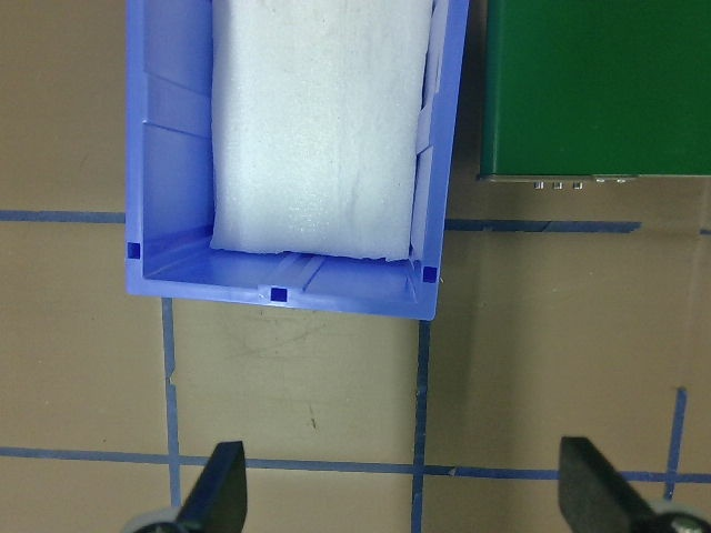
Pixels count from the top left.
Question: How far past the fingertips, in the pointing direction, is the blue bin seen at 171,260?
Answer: about 8.3in

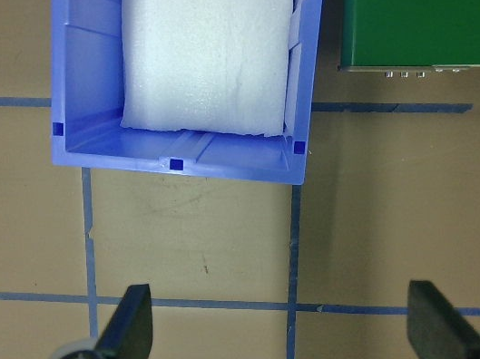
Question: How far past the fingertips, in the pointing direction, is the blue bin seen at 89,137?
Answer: about 8.3in

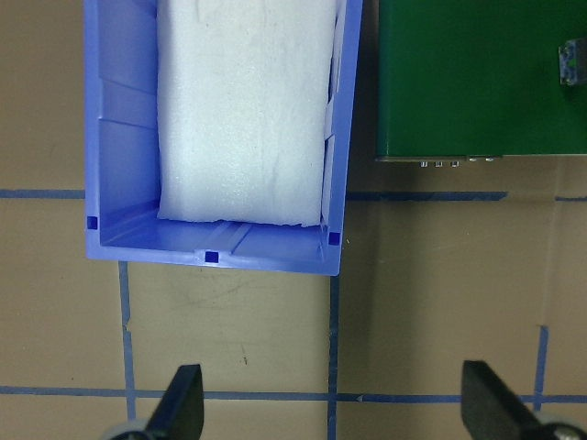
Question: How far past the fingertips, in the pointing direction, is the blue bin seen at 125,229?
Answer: about 8.4in

